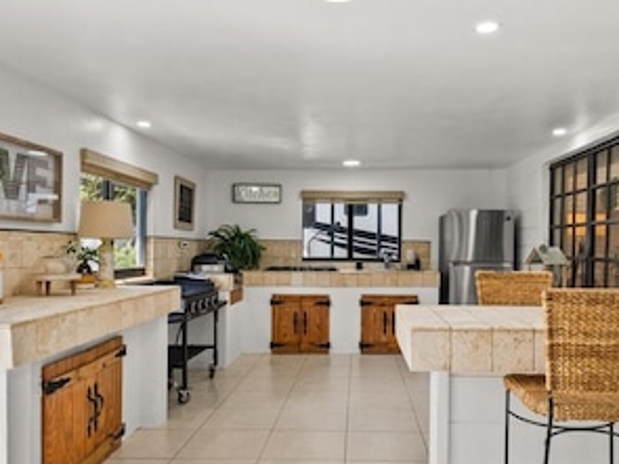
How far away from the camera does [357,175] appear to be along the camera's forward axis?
7104mm

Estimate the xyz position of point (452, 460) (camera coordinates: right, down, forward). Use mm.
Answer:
(616, 978, 2385)

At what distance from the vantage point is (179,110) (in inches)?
162

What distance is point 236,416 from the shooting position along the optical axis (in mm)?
4093

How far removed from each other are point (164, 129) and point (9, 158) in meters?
1.69

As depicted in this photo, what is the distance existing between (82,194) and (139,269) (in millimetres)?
1119

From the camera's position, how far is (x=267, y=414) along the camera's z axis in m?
4.13

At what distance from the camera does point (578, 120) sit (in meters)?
4.20

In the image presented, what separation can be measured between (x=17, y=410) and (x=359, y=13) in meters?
2.05

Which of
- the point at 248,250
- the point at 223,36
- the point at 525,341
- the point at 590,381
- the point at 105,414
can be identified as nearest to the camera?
the point at 590,381

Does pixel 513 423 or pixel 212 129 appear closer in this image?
pixel 513 423

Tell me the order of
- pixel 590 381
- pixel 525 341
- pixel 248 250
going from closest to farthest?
pixel 590 381 < pixel 525 341 < pixel 248 250

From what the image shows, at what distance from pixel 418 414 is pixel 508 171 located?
3.70 metres

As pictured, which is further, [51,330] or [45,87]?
[45,87]

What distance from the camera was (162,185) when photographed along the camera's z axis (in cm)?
554

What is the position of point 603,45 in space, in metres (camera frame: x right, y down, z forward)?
(1.39, -0.88, 2.64)

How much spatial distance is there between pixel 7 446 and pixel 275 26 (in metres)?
1.97

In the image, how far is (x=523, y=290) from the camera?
2973 millimetres

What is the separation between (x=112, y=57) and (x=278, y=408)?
2643 mm

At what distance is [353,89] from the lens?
3.50 meters

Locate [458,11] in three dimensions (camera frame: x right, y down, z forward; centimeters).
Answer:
(61, -89, 231)

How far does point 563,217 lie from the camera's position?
5065mm

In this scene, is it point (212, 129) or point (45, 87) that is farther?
point (212, 129)
